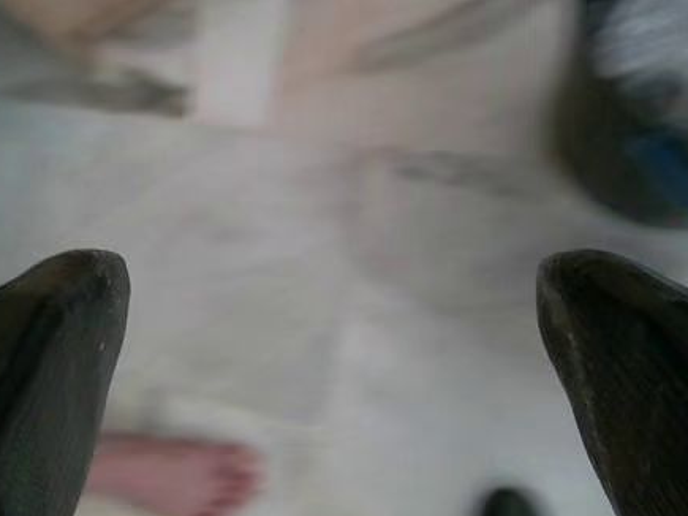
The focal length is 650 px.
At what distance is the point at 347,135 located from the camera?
78.5 cm

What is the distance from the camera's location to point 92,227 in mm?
781

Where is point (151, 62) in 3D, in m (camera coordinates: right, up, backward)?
(-0.249, 0.251, -0.810)

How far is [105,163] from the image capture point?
31.26 inches

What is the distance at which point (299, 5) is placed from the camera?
807 millimetres

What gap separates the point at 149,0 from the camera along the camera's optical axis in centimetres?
78.3

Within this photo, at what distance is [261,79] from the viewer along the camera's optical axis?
79.6 centimetres

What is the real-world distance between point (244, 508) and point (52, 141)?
0.509m

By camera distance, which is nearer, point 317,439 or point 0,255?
point 317,439

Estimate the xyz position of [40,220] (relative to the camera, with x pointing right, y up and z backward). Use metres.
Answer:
(-0.384, 0.046, -0.790)

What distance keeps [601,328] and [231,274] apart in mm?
695

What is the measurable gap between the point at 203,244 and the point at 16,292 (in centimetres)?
70.7

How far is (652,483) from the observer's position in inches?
3.06

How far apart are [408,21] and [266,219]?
0.989 feet

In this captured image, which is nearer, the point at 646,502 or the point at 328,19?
the point at 646,502

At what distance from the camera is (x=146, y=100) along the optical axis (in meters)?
0.803
